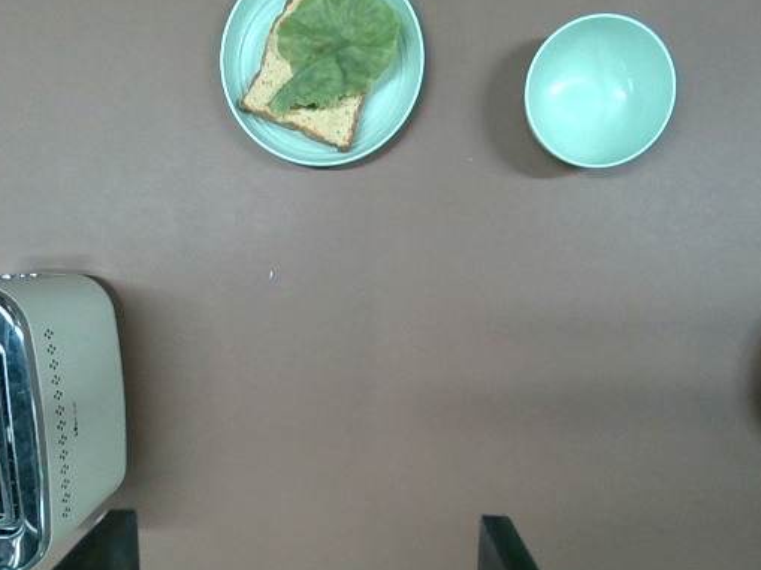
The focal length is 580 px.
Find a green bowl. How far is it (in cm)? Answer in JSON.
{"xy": [601, 78], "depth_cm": 55.6}
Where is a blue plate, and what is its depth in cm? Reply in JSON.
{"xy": [392, 97], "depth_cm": 57.4}
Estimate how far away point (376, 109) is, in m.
0.577
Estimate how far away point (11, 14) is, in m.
0.588
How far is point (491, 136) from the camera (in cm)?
58.1
